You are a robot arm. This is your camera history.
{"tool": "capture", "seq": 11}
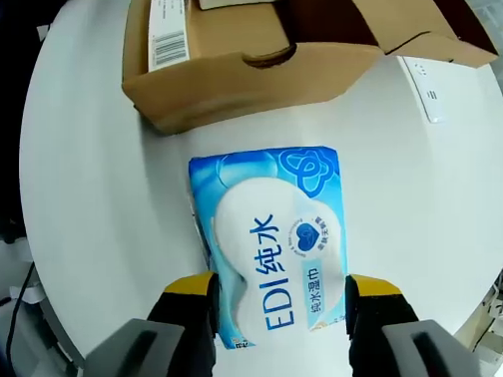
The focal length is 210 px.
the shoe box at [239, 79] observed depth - 4.2 inches
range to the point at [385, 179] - 7.3 inches
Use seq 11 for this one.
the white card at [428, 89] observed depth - 7.8 inches
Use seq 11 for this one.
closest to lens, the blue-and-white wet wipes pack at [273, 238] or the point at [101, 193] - the blue-and-white wet wipes pack at [273, 238]
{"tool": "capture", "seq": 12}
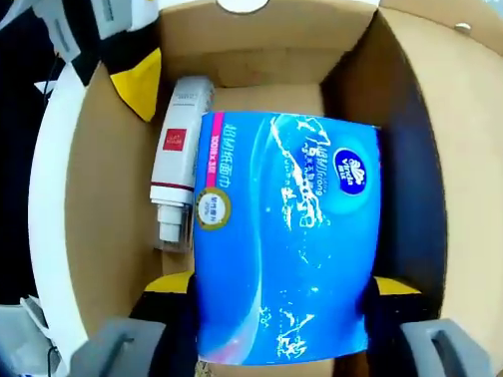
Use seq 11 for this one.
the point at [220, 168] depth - 4.6 inches
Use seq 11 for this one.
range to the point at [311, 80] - 4.9 inches
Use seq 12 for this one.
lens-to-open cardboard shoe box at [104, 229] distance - 3.6 inches
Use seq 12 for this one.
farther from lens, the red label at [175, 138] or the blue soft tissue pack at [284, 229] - the red label
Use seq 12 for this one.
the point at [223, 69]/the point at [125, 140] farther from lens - the point at [223, 69]
